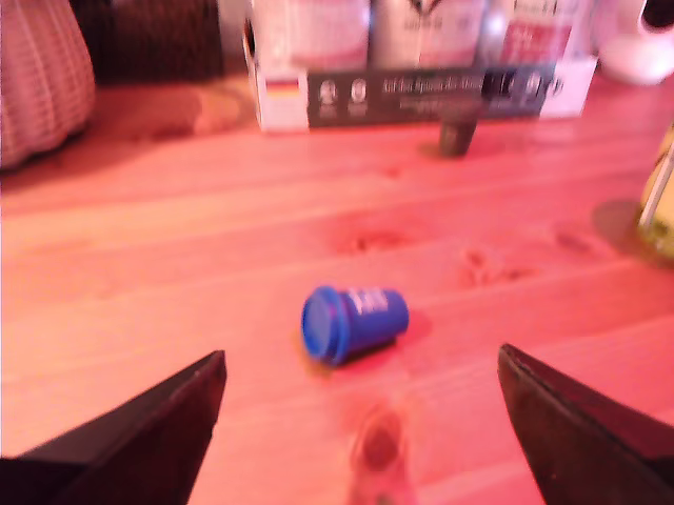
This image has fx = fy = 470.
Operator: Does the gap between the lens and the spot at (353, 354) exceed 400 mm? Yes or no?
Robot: No
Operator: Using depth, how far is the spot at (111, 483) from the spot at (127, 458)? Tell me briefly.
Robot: I get 5 mm.
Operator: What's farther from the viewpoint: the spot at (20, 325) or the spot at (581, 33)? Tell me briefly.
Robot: The spot at (581, 33) sits farther back.
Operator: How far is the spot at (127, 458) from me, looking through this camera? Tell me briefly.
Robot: Maybe 84 mm.
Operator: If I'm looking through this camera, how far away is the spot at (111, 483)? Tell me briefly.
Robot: Its depth is about 79 mm.
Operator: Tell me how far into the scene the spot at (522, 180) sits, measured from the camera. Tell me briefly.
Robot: Maybe 361 mm.
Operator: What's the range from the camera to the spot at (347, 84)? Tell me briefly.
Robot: Its depth is about 398 mm.
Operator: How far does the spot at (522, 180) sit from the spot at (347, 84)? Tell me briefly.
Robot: I get 163 mm.
